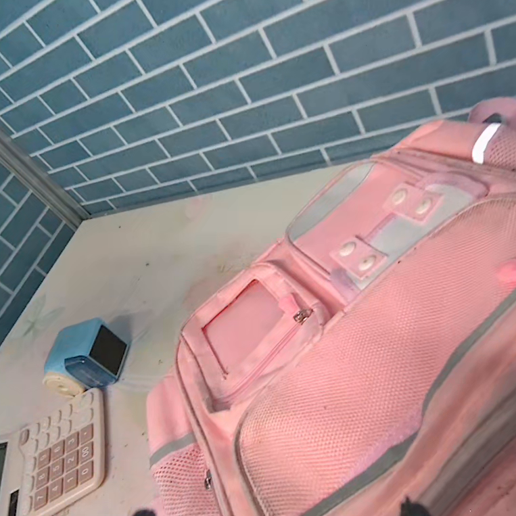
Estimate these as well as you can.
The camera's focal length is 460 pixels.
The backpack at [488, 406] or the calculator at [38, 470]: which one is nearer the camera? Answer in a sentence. In the depth comparison of the backpack at [488, 406] and the calculator at [38, 470], the closer one is the backpack.
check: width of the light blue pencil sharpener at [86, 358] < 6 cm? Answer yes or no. No
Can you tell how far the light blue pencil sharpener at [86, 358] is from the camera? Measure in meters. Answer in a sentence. The light blue pencil sharpener at [86, 358] has a depth from the camera of 0.517 m.
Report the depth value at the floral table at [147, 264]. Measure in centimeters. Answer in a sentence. Measured from the camera, the floral table at [147, 264] is 66.9 cm away.
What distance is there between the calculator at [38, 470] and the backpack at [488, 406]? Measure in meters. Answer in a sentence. The estimated distance from the backpack at [488, 406] to the calculator at [38, 470] is 0.471 m.
